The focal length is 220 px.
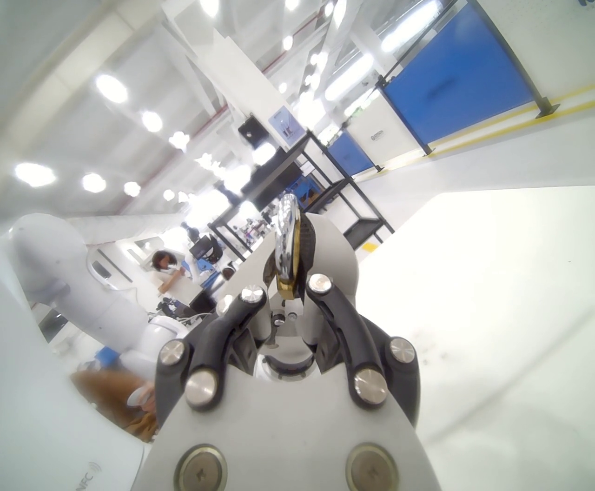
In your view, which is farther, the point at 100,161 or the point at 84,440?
the point at 100,161

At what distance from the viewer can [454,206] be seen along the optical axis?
0.55 meters

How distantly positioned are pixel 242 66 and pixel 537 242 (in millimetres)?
3405

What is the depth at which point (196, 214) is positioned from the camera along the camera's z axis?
17.701 feet

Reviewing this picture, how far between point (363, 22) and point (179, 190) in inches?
209.50

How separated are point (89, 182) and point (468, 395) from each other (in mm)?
5222

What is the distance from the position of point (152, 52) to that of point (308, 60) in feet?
10.65

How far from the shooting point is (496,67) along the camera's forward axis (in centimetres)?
158.5

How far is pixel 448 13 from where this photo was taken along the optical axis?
1.75 meters

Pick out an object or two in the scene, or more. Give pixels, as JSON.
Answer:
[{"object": "padlock", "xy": [286, 279]}]

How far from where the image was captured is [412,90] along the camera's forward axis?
2362mm

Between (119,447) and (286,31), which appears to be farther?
(286,31)

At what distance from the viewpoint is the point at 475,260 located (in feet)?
1.24

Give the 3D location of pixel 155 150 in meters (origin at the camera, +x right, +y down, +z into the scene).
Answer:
(-2.705, -1.592, 4.326)

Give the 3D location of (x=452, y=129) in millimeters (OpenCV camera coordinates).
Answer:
(1723, -1101, 2326)

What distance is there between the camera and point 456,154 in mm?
2200

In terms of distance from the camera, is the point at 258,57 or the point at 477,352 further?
the point at 258,57

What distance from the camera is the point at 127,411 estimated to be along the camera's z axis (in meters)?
0.82
